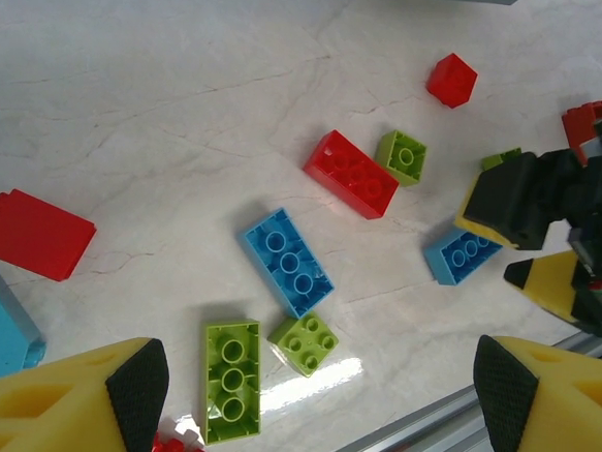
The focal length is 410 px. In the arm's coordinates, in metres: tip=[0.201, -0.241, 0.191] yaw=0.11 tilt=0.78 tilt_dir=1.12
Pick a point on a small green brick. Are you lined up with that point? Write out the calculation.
Small green brick: pixel (306, 341)
Going straight down, the gripper lands at: (184, 311)
Error right in the picture ≈ 0.072 m
Error up in the picture ≈ -0.020 m
Picture right, in the arm's axes = (cos(yaw), sin(yaw)) = (cos(0.11), sin(0.11)) = (0.994, 0.110)
Picture up, in the arm's axes = (-sin(yaw), cos(yaw)) = (-0.110, 0.994)
Move = error right * picture right + error up * picture up = 0.072 * (0.994, 0.110) + (-0.020) * (-0.110, 0.994) = (0.074, -0.012) m
New position = tip + move = (0.201, -0.241) + (0.074, -0.012) = (0.275, -0.253) m
Length of the move = sqrt(0.074^2 + (-0.012)^2) = 0.075 m
Lined up (within 0.02 m)? 0.075 >= 0.02, so no
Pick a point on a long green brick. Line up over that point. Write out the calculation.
Long green brick: pixel (231, 380)
Going straight down, the gripper lands at: (184, 311)
Error right in the picture ≈ 0.026 m
Error up in the picture ≈ -0.039 m
Picture right, in the arm's axes = (cos(yaw), sin(yaw)) = (cos(0.11), sin(0.11)) = (0.994, 0.110)
Picture up, in the arm's axes = (-sin(yaw), cos(yaw)) = (-0.110, 0.994)
Move = error right * picture right + error up * picture up = 0.026 * (0.994, 0.110) + (-0.039) * (-0.110, 0.994) = (0.030, -0.036) m
New position = tip + move = (0.201, -0.241) + (0.030, -0.036) = (0.231, -0.277) m
Length of the move = sqrt(0.030^2 + (-0.036)^2) = 0.047 m
Lined up to begin with (within 0.02 m)? 0.047 >= 0.02, so no
